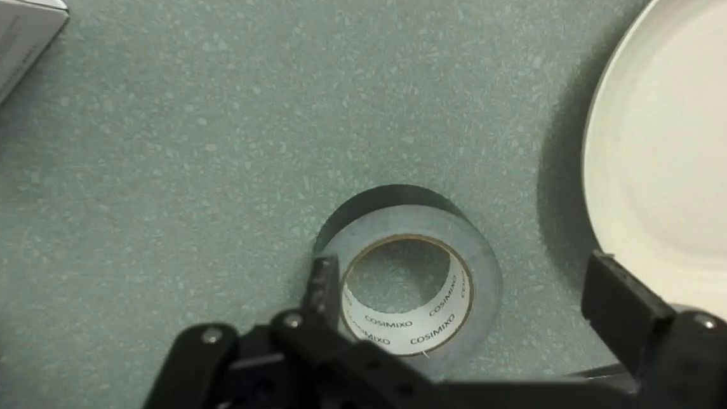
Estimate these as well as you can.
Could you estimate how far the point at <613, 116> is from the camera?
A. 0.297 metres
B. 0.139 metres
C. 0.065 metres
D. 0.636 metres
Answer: A
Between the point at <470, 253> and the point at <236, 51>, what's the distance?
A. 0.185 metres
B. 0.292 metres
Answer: A
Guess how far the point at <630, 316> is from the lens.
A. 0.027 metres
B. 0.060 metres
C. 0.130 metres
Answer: C
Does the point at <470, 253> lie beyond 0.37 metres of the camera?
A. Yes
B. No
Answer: B
